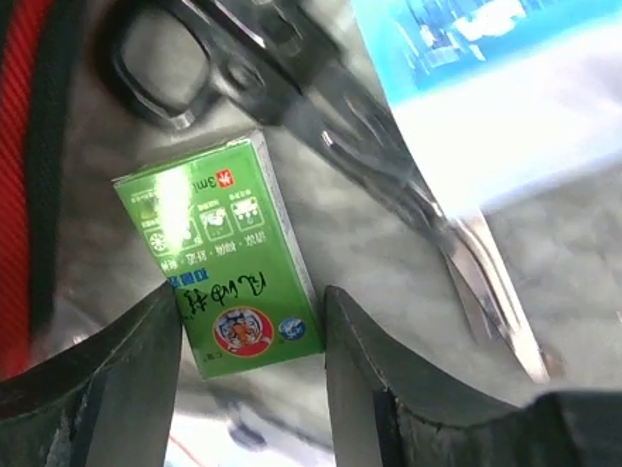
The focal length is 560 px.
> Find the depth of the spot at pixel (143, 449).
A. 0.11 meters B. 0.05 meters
A. 0.11 meters
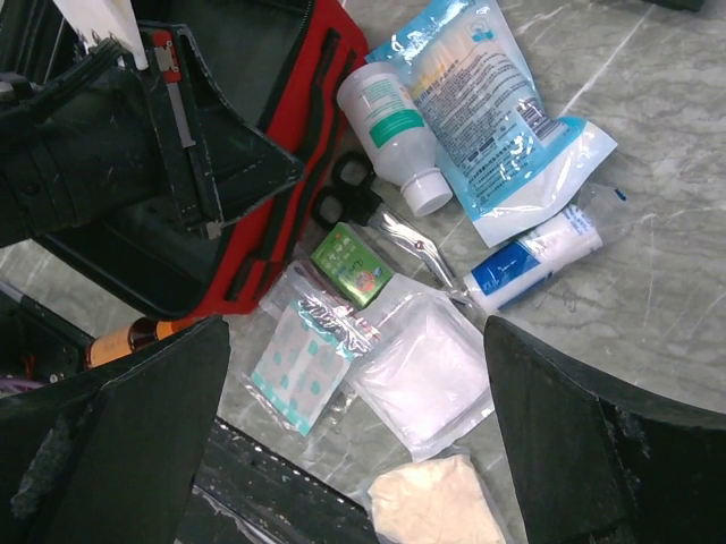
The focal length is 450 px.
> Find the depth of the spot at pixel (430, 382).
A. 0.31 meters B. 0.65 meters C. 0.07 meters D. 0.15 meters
A. 0.31 meters
